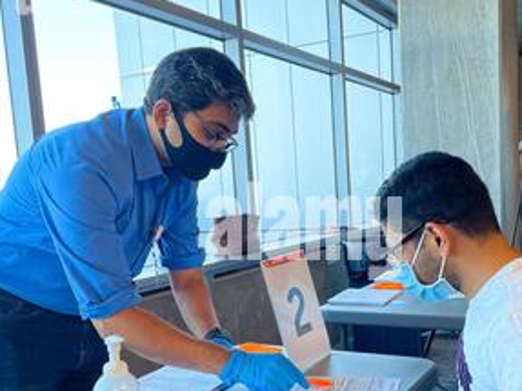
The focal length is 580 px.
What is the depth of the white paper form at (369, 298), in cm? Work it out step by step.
Edges: (333, 296), (397, 296)
True span parallel to the image plane ≈ 24.1 cm
Apparent span = 397 - 333 = 64 px
Distance from the camera = focal length * true span / apparent span = 580 * 24.1 / 64 = 218.4 cm
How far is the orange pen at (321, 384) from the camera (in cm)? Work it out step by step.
Edges: (307, 381), (333, 384)
True span parallel to the image plane ≈ 5.7 cm
Apparent span = sqrt((333 - 307)^2 + (384 - 381)^2) = 26 px
Distance from the camera = focal length * true span / apparent span = 580 * 5.7 / 26 = 127.2 cm
